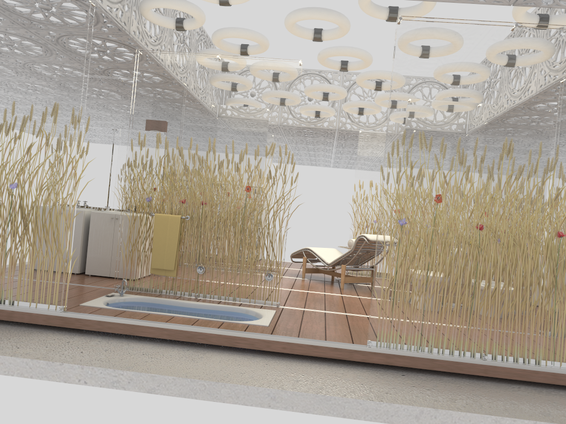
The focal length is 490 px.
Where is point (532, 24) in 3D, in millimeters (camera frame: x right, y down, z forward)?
(1906, -1438, 3744)

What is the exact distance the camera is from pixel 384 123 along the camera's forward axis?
1008cm

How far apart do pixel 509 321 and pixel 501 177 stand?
110 centimetres

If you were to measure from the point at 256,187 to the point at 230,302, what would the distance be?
4.06 feet

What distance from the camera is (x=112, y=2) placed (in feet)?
16.3

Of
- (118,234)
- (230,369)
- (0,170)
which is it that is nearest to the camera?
(230,369)

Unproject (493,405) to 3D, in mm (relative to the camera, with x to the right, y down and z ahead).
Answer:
(1407, 1293, 3272)

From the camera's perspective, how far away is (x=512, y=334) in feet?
12.2

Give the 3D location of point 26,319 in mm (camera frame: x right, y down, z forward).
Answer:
(-2126, 892, 4068)

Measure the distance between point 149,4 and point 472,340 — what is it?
443 centimetres

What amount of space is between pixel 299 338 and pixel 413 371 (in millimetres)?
934

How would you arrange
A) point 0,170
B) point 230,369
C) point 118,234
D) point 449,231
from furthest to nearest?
point 118,234 → point 0,170 → point 449,231 → point 230,369

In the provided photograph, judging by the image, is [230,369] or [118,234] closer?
[230,369]

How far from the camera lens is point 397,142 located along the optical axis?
382 cm

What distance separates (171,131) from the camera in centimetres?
525

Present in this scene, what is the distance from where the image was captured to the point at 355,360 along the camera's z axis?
3.85 m

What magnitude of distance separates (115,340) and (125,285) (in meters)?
0.99

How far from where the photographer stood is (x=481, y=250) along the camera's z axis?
12.3ft

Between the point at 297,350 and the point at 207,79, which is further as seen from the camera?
the point at 207,79

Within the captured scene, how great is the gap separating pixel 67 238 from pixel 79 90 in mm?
1227

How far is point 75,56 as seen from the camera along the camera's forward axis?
4.04 meters

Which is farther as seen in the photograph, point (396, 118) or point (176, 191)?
point (176, 191)

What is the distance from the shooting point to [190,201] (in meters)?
5.22
